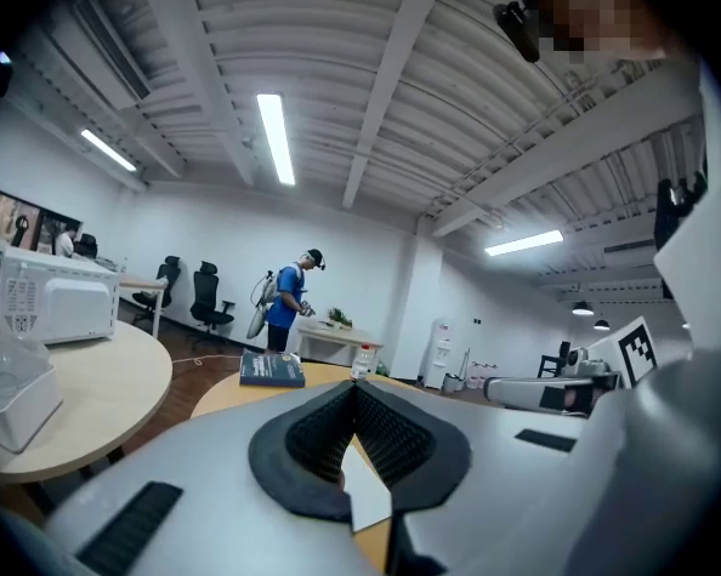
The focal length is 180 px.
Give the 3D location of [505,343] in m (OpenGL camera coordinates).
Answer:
(3.511, -1.329, -3.685)

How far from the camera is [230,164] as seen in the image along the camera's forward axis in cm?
249.6

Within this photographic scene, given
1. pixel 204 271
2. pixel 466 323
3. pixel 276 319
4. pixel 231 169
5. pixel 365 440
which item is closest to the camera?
pixel 365 440

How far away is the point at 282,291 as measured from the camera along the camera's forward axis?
169.1 cm

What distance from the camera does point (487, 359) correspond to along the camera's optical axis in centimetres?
354.5

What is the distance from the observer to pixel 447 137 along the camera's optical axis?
1.541 metres

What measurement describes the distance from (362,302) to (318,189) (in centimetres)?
210.0

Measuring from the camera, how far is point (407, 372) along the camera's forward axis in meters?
2.939

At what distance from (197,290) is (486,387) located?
10.294ft

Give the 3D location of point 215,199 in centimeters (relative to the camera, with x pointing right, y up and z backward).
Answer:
(-254.6, 159.1, -252.6)

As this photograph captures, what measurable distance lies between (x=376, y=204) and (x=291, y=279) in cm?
221.0

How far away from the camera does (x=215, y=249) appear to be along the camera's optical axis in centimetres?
253.1

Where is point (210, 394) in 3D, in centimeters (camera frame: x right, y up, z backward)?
(-46.3, -33.2, -41.7)

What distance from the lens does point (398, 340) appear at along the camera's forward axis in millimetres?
2915

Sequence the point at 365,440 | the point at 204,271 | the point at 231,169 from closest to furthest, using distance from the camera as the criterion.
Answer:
the point at 365,440, the point at 204,271, the point at 231,169

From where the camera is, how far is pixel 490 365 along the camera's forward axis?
132.95 inches

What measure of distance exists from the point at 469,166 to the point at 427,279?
184.0 cm

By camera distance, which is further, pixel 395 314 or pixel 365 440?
pixel 395 314

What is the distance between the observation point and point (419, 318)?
3.023 meters

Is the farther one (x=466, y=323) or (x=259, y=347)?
(x=466, y=323)

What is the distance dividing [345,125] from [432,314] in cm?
307.1

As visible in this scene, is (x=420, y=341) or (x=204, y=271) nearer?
(x=204, y=271)

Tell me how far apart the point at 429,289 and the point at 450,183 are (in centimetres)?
171.0
